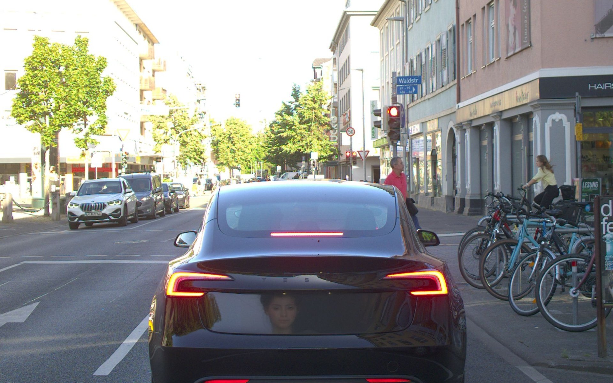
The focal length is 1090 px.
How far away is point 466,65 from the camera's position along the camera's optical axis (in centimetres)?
4012

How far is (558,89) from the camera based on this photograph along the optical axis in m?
27.1

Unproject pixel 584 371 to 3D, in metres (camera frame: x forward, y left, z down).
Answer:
(8.30, -2.13, 1.39)

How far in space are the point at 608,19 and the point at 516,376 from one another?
66.5 ft

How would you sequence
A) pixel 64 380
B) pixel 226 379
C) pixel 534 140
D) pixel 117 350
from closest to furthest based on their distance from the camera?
pixel 226 379 < pixel 64 380 < pixel 117 350 < pixel 534 140

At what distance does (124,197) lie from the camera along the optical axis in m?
34.7

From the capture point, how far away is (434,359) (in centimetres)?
572

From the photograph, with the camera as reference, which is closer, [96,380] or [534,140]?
[96,380]

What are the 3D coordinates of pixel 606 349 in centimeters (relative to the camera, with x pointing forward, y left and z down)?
(866, -239, 127)

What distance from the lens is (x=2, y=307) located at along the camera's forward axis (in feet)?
41.8

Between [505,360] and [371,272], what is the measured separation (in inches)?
143

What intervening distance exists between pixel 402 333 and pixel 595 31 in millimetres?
22651

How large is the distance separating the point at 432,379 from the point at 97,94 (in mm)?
48130

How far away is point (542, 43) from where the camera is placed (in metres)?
28.1

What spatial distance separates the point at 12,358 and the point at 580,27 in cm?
2085

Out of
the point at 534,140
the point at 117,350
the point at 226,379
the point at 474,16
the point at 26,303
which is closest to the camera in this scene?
the point at 226,379

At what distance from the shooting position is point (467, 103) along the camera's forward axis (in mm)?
39492

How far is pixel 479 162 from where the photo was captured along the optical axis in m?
37.3

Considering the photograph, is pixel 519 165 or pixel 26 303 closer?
pixel 26 303

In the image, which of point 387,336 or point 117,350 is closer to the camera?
point 387,336

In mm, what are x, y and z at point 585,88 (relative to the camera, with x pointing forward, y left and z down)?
(26890, -6899, -2412)

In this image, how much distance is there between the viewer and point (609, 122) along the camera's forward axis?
106 feet

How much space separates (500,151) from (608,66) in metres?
8.53
